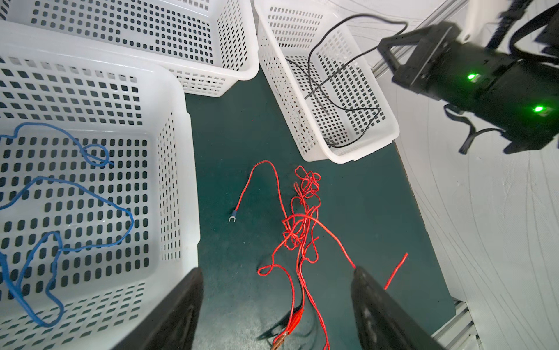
Order the spot at (210,135) and the spot at (113,127) by distance to the camera: which is closest? Return JSON.
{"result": "spot at (113,127)"}
Depth comparison between the spot at (487,89) and the spot at (265,145): which is farther? Return JSON.
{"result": "spot at (265,145)"}
From this vantage point, how far off is the spot at (222,60)? (in millimeters) Return JSON.
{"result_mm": 396}
Which object lies further away from the lens, the spot at (400,102) or the spot at (204,254)? Return JSON.
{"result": "spot at (400,102)"}
